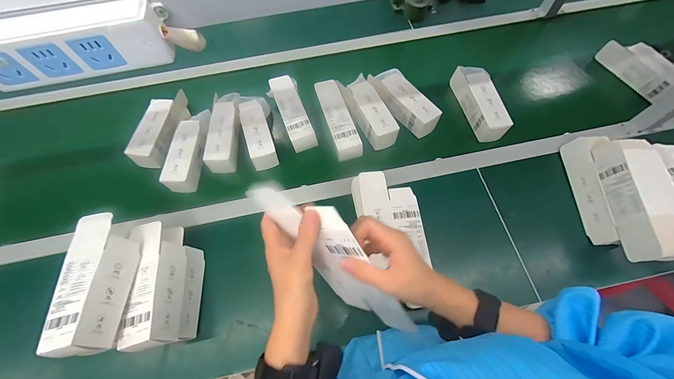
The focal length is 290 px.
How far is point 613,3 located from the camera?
866 mm

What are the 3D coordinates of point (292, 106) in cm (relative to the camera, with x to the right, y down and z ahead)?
(-11.0, -20.4, 70.8)

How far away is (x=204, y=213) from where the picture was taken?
25.61 inches

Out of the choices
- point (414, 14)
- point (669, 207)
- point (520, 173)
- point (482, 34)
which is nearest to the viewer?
point (669, 207)

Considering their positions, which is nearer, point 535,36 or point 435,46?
point 535,36

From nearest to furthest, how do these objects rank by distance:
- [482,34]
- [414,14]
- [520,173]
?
[520,173] < [414,14] < [482,34]

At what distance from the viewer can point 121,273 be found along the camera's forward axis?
0.464 meters

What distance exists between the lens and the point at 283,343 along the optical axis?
288mm

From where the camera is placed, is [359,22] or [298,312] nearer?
[298,312]

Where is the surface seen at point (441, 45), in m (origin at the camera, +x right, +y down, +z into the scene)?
(0.392, -0.542, 1.084)

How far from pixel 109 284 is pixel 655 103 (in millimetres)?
1266

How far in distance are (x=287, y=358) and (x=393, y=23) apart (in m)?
1.010

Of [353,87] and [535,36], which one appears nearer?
[353,87]

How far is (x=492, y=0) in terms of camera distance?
3.041ft

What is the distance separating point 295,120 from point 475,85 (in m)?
0.451

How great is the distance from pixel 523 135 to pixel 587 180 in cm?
51.7

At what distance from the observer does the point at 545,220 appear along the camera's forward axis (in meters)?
0.700

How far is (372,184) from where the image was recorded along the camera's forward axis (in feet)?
2.000

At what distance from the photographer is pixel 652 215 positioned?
0.504 metres

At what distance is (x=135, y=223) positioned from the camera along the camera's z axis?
62.8cm

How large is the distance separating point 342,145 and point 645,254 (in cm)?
58.7

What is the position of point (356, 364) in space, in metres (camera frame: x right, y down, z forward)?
(0.026, 0.242, 0.398)

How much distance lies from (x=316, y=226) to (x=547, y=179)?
654 mm
